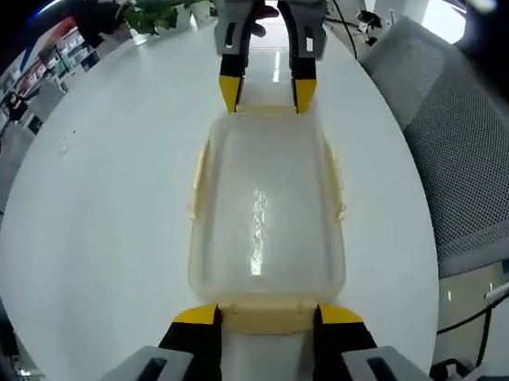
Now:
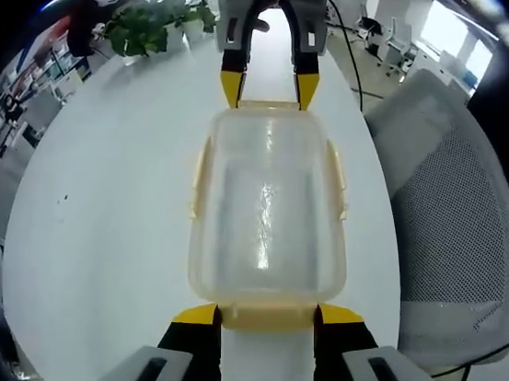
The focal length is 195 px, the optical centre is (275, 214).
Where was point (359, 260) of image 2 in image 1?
[370, 144]
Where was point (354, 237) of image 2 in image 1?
[361, 126]
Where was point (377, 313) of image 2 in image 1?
[403, 198]
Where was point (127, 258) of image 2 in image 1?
[127, 153]
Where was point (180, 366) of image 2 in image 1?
on the gripper
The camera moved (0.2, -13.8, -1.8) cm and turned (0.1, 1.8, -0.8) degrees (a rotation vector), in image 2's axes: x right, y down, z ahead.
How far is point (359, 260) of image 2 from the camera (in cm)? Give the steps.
In image 1: (370, 144)
Lens distortion: too large to triangulate
Depth by eye ~ 22.1 cm
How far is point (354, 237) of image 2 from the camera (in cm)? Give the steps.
In image 1: (361, 126)
Lens distortion: too large to triangulate
Depth by eye ~ 23.1 cm
